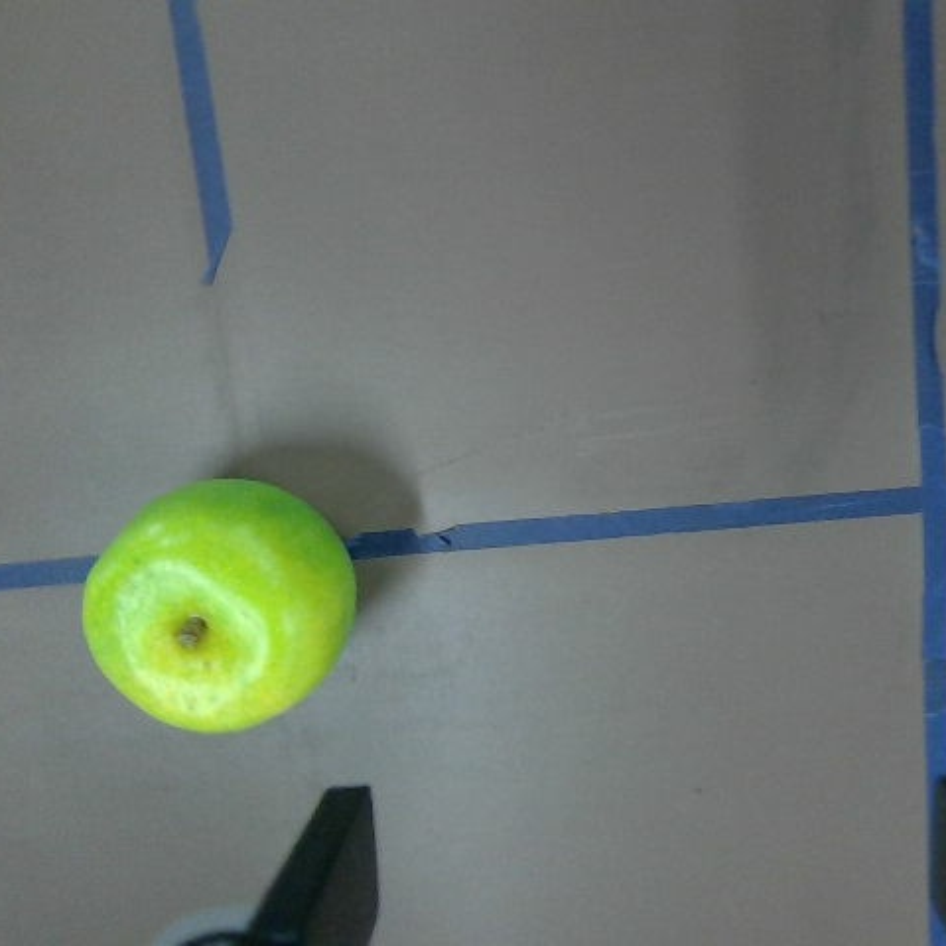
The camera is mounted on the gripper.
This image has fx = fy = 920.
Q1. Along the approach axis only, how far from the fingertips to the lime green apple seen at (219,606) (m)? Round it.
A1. The forward offset of the lime green apple seen at (219,606) from the gripper's fingertips along the tool axis is 0.12 m.

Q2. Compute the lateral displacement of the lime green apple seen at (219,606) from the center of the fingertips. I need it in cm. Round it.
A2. In the left-right direction, the lime green apple seen at (219,606) is displaced from the claw by 12 cm to the left.

